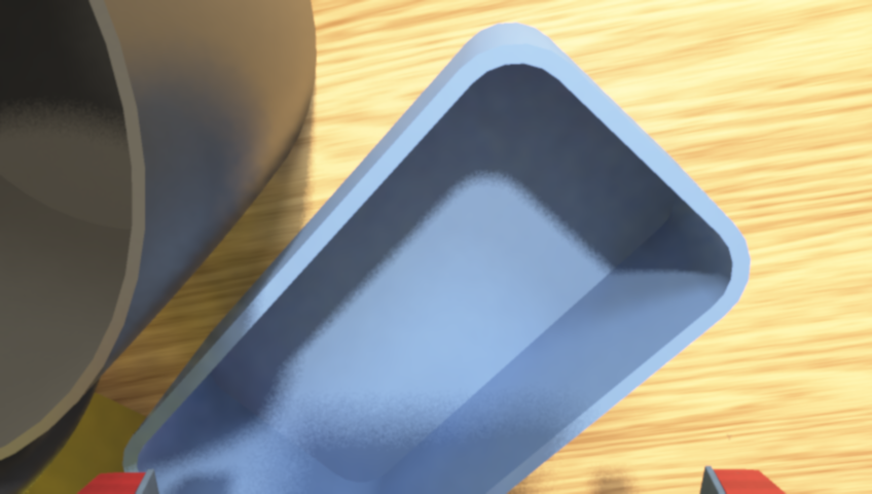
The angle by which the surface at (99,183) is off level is 0 deg.
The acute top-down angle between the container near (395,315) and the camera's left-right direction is 48 deg.
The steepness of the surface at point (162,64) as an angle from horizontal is 90 deg.
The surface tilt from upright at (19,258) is 2 deg.
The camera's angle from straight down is 22 deg.
